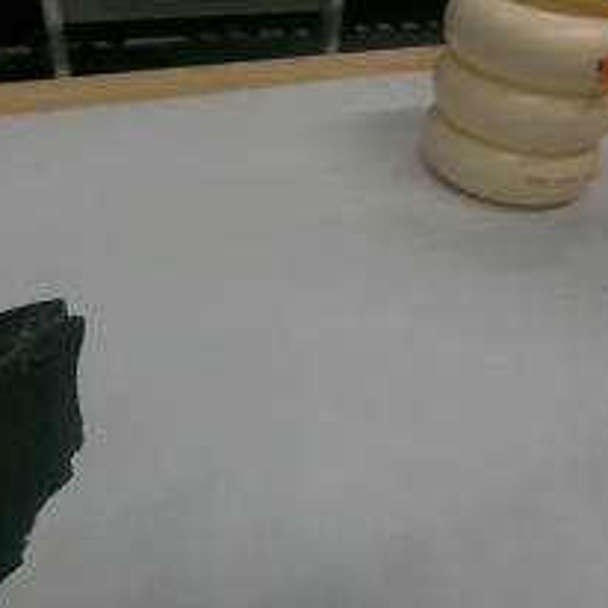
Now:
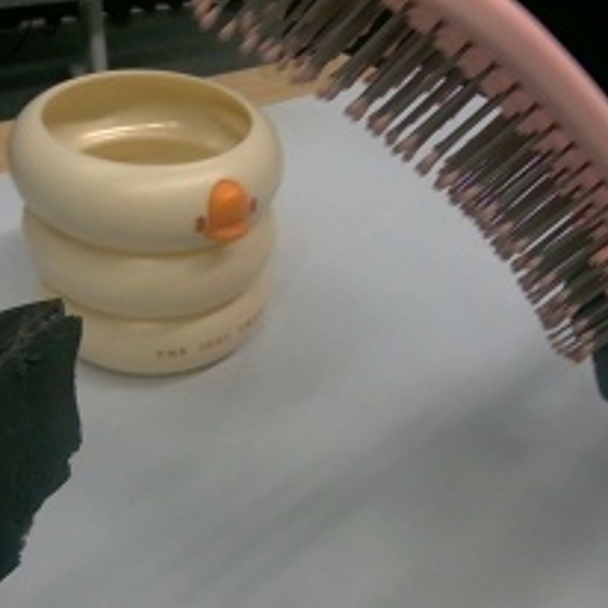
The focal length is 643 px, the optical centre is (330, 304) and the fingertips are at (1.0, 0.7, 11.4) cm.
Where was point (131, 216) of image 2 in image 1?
[547, 52]
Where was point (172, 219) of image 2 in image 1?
[579, 58]
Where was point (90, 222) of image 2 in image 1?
[510, 56]
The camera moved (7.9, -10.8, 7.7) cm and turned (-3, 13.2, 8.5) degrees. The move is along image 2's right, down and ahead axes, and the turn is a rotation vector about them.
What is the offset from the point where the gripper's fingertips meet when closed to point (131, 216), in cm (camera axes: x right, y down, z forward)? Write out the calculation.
Same point in image 1: (547, 52)
Lens distortion: small
With the camera's turn undone = (547, 52) rotated by (3, -13.2, -8.5) degrees = (354, 6)
Shift in x = 354 - 131 = 223 px
Pixels from centre = 354 - 330 = 24 px
Depth = (focal length * move right - pixels from centre * move ahead) / shift = (643 * 7.9 - 24 * 7.7) / 223 = (5079.7 - 184.8) / 223 = 4894.9 / 223 = 22.0 cm
Right of the camera = (x - centre x) * depth / focal length = (131 - 330) * 22.0 / 643 = -6.8 cm
Down from the camera = (y - centre y) * depth / focal length = (216 - 304) * 22.0 / 643 = -3.0 cm
From the fingertips = (right, down, depth) - fingertips = (-6.8, -3.0, 22.0) - (1.0, 0.7, 11.4) = (-7.8, -3.7, 10.6) cm
Between the fingers? no
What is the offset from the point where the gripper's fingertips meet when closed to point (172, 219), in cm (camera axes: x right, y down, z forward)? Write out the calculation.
Same point in image 1: (579, 58)
Lens distortion: small
With the camera's turn undone = (579, 58) rotated by (3, -13.2, -8.5) degrees = (385, 10)
Shift in x = 385 - 172 = 213 px
Pixels from centre = 385 - 330 = 55 px
Depth = (focal length * move right - pixels from centre * move ahead) / shift = (643 * 7.9 - 55 * 7.7) / 213 = (5079.7 - 423.5) / 213 = 4656.2 / 213 = 21.9 cm
Right of the camera = (x - centre x) * depth / focal length = (172 - 330) * 21.9 / 643 = -5.4 cm
Down from the camera = (y - centre y) * depth / focal length = (219 - 304) * 21.9 / 643 = -2.9 cm
From the fingertips = (right, down, depth) - fingertips = (-5.4, -2.9, 21.9) - (1.0, 0.7, 11.4) = (-6.4, -3.6, 10.5) cm
Between the fingers? no
